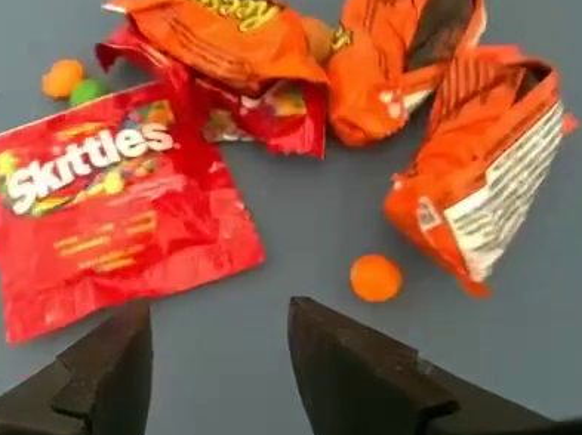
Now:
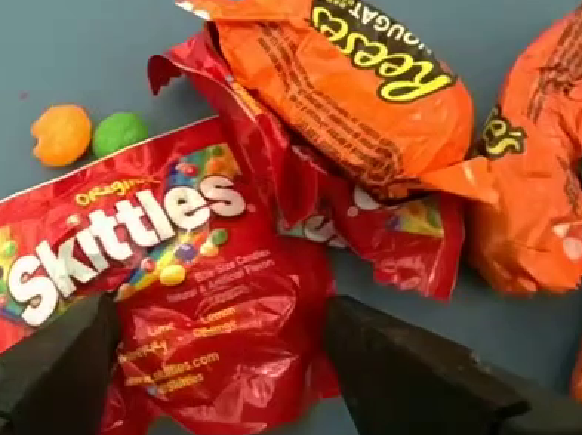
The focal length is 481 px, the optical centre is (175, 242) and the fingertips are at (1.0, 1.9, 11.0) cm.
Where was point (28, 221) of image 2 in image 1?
[26, 146]
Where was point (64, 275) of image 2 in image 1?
[43, 184]
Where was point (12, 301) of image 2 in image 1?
[8, 197]
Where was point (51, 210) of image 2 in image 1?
[41, 140]
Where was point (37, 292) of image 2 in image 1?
[24, 192]
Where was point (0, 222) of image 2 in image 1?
[8, 145]
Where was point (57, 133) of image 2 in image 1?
[59, 78]
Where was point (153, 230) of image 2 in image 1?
[106, 156]
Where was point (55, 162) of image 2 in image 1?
[56, 95]
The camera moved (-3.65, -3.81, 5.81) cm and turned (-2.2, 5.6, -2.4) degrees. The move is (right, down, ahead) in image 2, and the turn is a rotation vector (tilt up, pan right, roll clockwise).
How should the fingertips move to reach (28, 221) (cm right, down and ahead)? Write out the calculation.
Match in image 1: (26, 146)
Lens distortion: small
Without the rotation = (26, 146) rotated by (2.2, -5.6, 2.4) degrees = (-24, 115)
Disparity in y = 115 - 221 = -106 px
Pixels from centre = 115 - 242 = -127 px
Depth = (focal length · move down - pixels from centre · move ahead) / disparity = (481 · (-3.81) - (-127) · 5.81) / (-106) = (-1832.61 - (-737.87)) / (-106) = -1094.74 / (-106) = 10.3 cm
Right of the camera = (x - centre x) · depth / focal length = (28 - 175) · 10.3 / 481 = -3.1 cm
Down from the camera = (y - centre y) · depth / focal length = (221 - 242) · 10.3 / 481 = -0.4 cm
Offset = (right, down, depth) - fingertips = (-3.1, -0.4, 10.3) - (1.0, 1.9, 11.0) = (-4.1, -2.3, -0.7) cm
Would the fingertips close on that exact spot? no
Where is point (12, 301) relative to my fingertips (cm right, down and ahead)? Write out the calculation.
Match in image 1: (8, 197)
Lens distortion: small
Without the rotation = (8, 197) rotated by (2.2, -5.6, 2.4) degrees = (-45, 168)
Disparity in y = 168 - 301 = -133 px
Pixels from centre = 168 - 242 = -74 px
Depth = (focal length · move down - pixels from centre · move ahead) / disparity = (481 · (-3.81) - (-74) · 5.81) / (-133) = (-1832.61 - (-429.94)) / (-133) = -1402.67 / (-133) = 10.5 cm
Right of the camera = (x - centre x) · depth / focal length = (12 - 175) · 10.5 / 481 = -3.6 cm
Down from the camera = (y - centre y) · depth / focal length = (301 - 242) · 10.5 / 481 = 1.3 cm
Offset = (right, down, depth) - fingertips = (-3.6, 1.3, 10.5) - (1.0, 1.9, 11.0) = (-4.6, -0.6, -0.5) cm
Would the fingertips close on that exact spot? maybe
